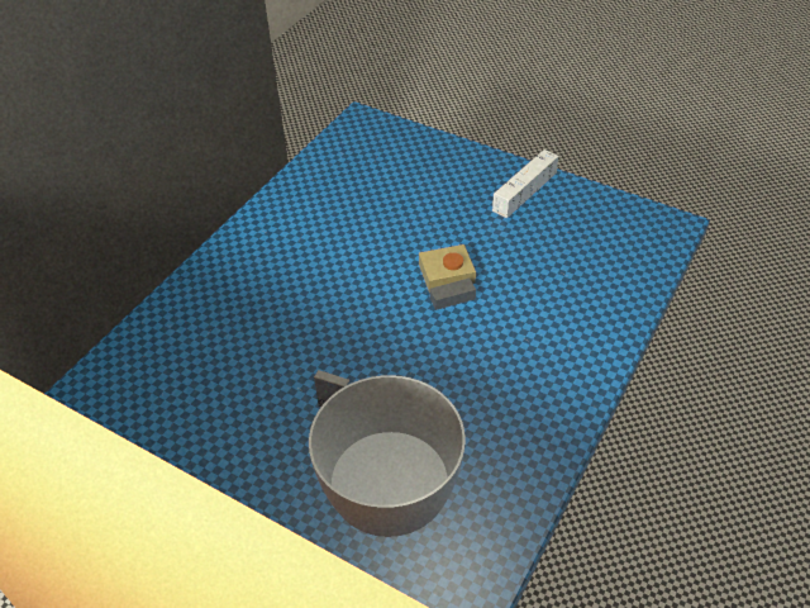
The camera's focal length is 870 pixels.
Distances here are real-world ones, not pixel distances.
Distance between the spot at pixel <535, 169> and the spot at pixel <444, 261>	224 mm
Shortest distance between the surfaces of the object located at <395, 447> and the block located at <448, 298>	181 mm
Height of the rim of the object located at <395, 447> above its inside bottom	82 mm
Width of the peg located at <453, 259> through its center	26 mm
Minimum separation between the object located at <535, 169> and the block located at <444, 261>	97 mm
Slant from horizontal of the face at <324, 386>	89°
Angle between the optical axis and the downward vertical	43°
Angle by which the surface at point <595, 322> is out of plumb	90°
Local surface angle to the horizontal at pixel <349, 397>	85°
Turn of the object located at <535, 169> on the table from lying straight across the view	50°
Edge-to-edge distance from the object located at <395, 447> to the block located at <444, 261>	208 mm
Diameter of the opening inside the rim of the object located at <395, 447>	151 mm
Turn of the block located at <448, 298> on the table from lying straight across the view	19°
